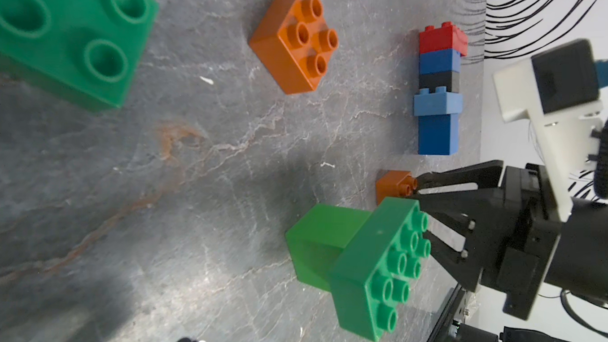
Prompt: width of the top orange-brown brick near (295, 42)?
Response: ~3.6 cm

Prompt: Please report the distance between the lens and the top orange-brown brick near (295, 42).
Response: ~12.9 cm

